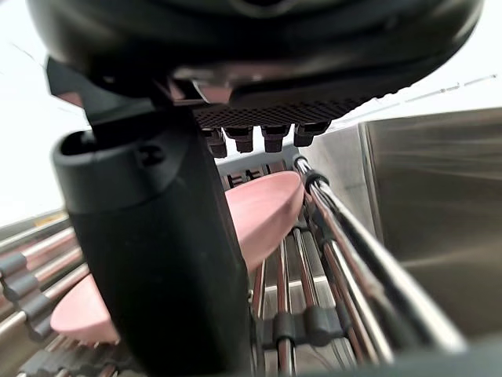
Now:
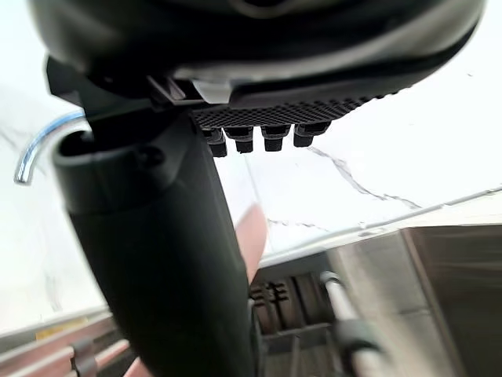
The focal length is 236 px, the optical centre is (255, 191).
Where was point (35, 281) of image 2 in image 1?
[21, 177]
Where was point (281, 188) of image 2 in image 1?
hidden
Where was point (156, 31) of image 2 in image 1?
on the gripper
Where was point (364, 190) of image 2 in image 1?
hidden
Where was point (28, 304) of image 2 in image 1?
[20, 198]
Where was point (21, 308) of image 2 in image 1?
[14, 202]
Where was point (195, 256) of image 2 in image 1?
on the gripper
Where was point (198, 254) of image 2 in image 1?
on the gripper
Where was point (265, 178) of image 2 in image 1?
hidden
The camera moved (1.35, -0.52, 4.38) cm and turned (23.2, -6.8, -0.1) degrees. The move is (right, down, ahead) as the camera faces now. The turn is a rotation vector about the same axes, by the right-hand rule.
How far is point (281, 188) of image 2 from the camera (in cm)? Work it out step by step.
Match in image 1: hidden, so can't triangulate
Estimated depth ≈ 40.7 cm
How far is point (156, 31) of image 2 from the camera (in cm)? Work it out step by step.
Match in image 1: it moves with the camera, so can't triangulate
Estimated depth ≈ 4.1 cm
